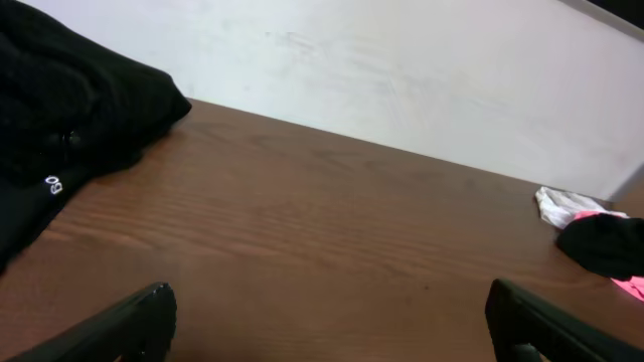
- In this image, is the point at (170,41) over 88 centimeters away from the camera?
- No
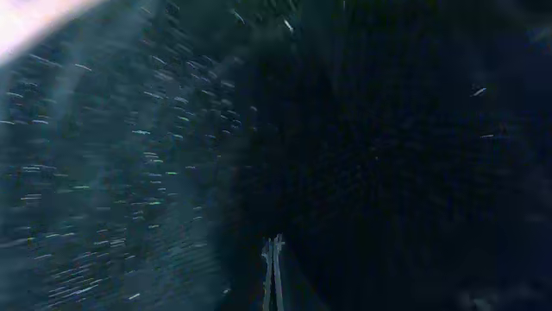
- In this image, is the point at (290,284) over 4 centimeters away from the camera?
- Yes
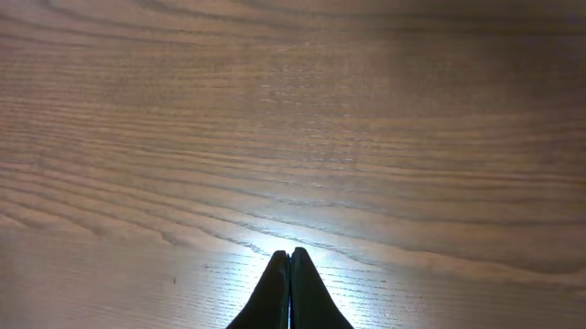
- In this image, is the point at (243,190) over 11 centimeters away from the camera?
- Yes
